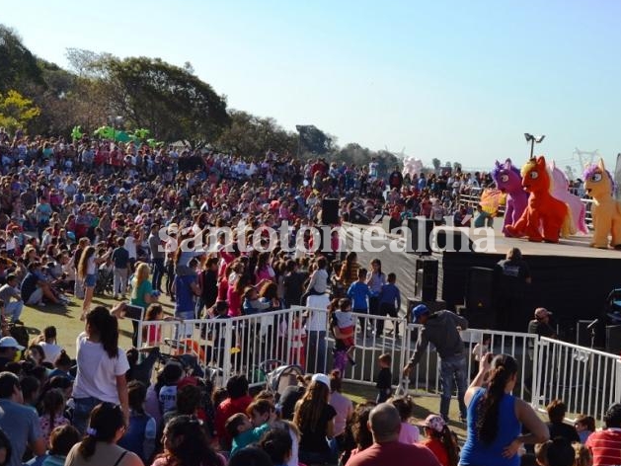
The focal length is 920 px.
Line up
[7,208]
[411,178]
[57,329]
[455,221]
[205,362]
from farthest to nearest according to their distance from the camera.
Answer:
[411,178]
[455,221]
[7,208]
[57,329]
[205,362]

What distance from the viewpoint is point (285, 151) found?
6867cm

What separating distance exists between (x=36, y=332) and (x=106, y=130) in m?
34.9

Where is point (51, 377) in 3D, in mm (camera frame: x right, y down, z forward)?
(-2112, 1182, 7568)

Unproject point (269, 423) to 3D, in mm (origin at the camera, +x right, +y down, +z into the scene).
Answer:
(-289, 1324, 6424)

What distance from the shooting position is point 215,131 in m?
67.0

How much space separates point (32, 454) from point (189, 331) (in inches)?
173

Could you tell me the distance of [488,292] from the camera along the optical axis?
15.0 m

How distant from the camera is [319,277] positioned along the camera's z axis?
42.5ft

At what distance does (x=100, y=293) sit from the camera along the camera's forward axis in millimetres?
18158

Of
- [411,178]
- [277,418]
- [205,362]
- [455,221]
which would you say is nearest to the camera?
[277,418]

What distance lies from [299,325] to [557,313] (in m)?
6.41

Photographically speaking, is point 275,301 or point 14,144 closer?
point 275,301

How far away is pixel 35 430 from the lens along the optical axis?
590 centimetres

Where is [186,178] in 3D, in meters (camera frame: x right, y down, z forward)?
(-4.29, -1.89, 31.85)

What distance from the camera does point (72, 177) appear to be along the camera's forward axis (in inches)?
1108

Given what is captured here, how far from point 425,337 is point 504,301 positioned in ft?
15.9

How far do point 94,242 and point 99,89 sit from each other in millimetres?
44487

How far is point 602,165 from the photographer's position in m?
18.8

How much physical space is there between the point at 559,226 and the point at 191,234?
25.7ft

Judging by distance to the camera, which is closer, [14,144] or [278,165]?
[14,144]

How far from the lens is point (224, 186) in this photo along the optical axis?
3131 centimetres
